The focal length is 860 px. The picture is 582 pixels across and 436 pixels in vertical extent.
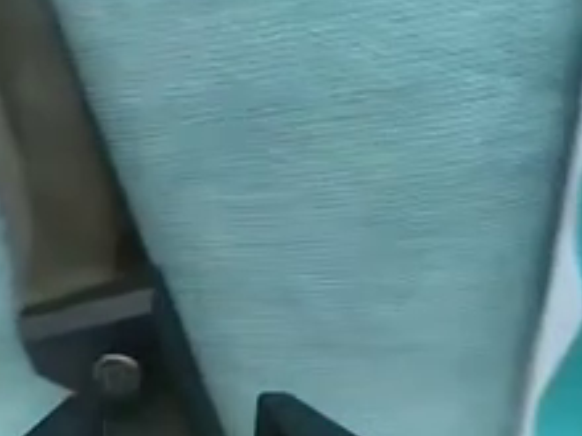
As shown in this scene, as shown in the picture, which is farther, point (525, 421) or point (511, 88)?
point (525, 421)

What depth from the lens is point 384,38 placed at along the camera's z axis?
0.12m

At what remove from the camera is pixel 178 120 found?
12.0cm

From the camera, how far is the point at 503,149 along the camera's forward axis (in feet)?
0.41

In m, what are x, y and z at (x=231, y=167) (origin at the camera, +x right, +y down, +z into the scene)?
(-0.009, -0.007, 0.123)

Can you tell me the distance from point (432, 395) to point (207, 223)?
0.04 m

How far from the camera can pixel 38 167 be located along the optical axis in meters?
0.12

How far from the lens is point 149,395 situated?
12.8cm

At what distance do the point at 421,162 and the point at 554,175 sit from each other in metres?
0.02

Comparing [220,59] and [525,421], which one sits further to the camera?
[525,421]

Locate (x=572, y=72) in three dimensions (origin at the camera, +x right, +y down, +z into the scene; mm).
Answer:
(35, -18, 121)

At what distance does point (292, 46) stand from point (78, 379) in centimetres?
5.8

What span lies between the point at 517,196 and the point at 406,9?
0.03 meters

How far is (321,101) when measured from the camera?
0.392ft

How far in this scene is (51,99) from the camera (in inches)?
4.72

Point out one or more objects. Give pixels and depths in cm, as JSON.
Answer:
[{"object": "teal napkin", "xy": [321, 99], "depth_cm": 11.9}, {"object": "knife", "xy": [27, 204], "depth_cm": 12.6}]

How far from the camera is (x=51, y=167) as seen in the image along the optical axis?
124mm
